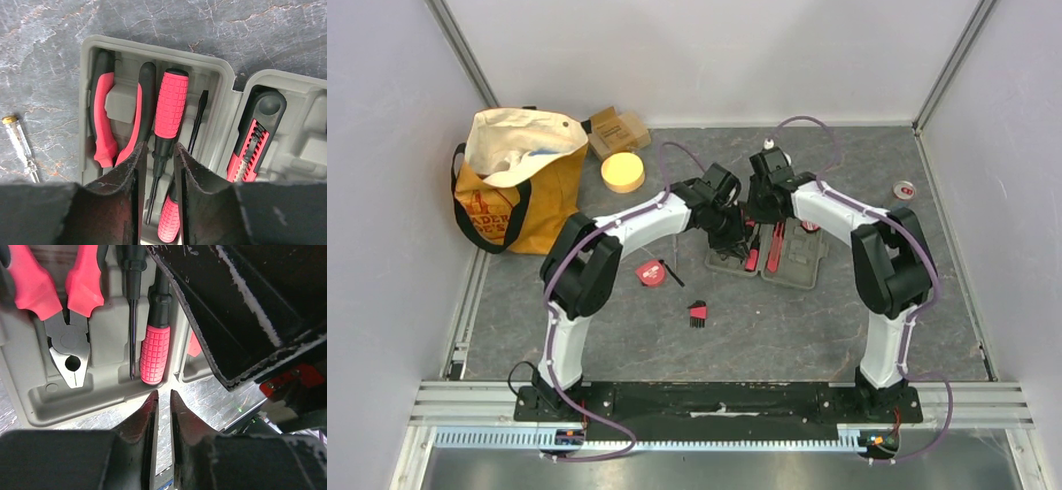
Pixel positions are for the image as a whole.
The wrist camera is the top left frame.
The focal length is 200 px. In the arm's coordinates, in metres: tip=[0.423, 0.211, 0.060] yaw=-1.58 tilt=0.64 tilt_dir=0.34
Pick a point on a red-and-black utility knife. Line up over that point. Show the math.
Red-and-black utility knife: at (255, 139)
Where the gripper would land: (165, 137)
Gap right in the image ≈ 0.072 m
Gap up in the image ≈ 0.003 m
Image right, in the arm's axes = (cos(yaw), sin(yaw)) = (cos(-1.58), sin(-1.58)) = (-0.009, -1.000)
Image up, in the arm's axes = (-sin(yaw), cos(yaw)) = (1.000, -0.009)
Move = gap right × image right + gap up × image up = 0.072 × (-0.009, -1.000) + 0.003 × (1.000, -0.009) = (0.002, -0.072) m
Goal = tip + move = (0.423, 0.211) + (0.002, -0.072) = (0.425, 0.139) m
Length of the move = √(0.002² + (-0.072)²) = 0.072 m
Lined up before the move (within 0.02 m)? 0.072 ≥ 0.02, so no
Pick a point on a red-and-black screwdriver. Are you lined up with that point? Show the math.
Red-and-black screwdriver: at (171, 99)
Where the gripper would land: (165, 137)
Gap right in the image ≈ 0.006 m
Gap up in the image ≈ 0.033 m
Image right, in the arm's axes = (cos(yaw), sin(yaw)) = (cos(-1.58), sin(-1.58)) = (-0.009, -1.000)
Image up, in the arm's axes = (-sin(yaw), cos(yaw)) = (1.000, -0.009)
Move = gap right × image right + gap up × image up = 0.006 × (-0.009, -1.000) + 0.033 × (1.000, -0.009) = (0.033, -0.006) m
Goal = tip + move = (0.423, 0.211) + (0.033, -0.006) = (0.456, 0.205) m
Length of the move = √(0.033² + (-0.006)²) = 0.034 m
Lined up (within 0.02 m)? 0.034 ≥ 0.02, so no
